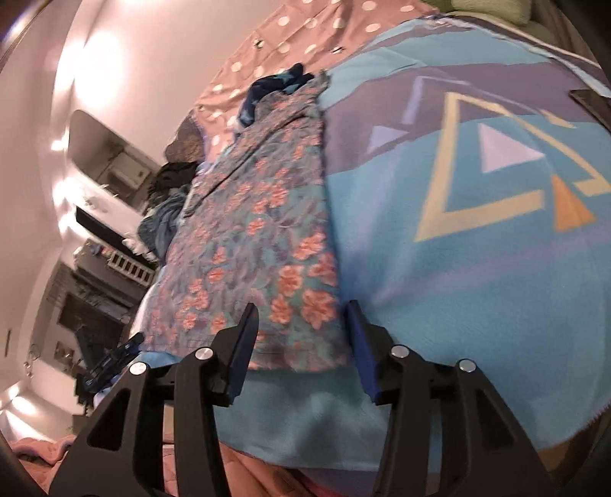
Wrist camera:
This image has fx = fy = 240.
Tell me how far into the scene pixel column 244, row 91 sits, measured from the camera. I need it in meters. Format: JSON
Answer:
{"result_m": 1.076}
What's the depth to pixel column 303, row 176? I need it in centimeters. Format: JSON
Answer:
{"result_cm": 20.8}
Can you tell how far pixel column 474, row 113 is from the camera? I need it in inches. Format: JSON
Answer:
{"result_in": 4.5}
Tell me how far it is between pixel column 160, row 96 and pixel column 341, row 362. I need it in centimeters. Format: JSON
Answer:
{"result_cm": 204.5}
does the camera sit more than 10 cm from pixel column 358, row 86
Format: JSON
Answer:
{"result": true}
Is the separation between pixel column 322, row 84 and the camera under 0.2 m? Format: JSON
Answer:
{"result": false}
